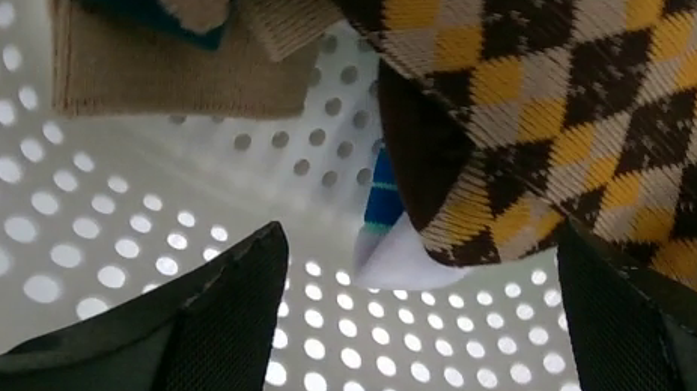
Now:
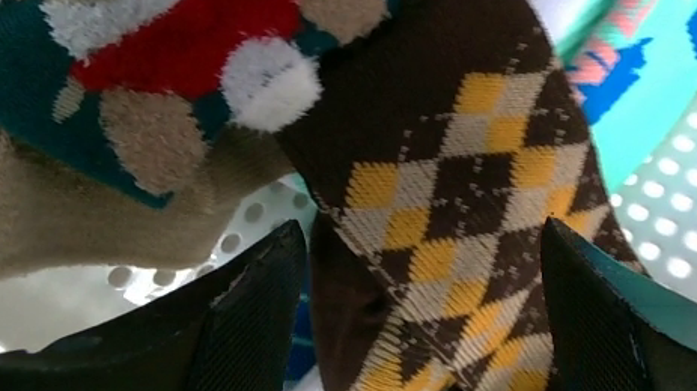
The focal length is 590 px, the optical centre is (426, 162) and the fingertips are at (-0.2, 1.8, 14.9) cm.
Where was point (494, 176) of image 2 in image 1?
out of view
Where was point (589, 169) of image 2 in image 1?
out of view
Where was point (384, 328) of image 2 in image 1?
[468, 162]
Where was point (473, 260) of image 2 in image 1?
[544, 78]
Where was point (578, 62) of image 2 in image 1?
out of view
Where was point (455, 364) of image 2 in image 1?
[550, 196]
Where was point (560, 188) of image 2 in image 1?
out of view
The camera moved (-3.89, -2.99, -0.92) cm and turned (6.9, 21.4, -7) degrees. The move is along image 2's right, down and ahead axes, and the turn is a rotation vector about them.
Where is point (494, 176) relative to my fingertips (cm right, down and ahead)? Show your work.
In image 1: out of view, so can't triangulate
Depth ≈ 16.1 cm
Right of the camera = (x - centre x) × depth / focal length = (494 - 426) × 16.1 / 590 = 1.9 cm
Down from the camera = (y - centre y) × depth / focal length = (176 - 162) × 16.1 / 590 = 0.4 cm
Offset = (right, down, depth) - fingertips = (1.9, 0.4, 16.1) - (-0.2, 1.8, 14.9) = (2.1, -1.4, 1.2) cm
Between the fingers? no
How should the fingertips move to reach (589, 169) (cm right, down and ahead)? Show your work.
In image 1: out of view, so can't triangulate
Depth ≈ 17.8 cm
Right of the camera = (x - centre x) × depth / focal length = (589 - 426) × 17.8 / 590 = 4.9 cm
Down from the camera = (y - centre y) × depth / focal length = (169 - 162) × 17.8 / 590 = 0.2 cm
Offset = (right, down, depth) - fingertips = (4.9, 0.2, 17.8) - (-0.2, 1.8, 14.9) = (5.1, -1.6, 2.9) cm
Between the fingers? no
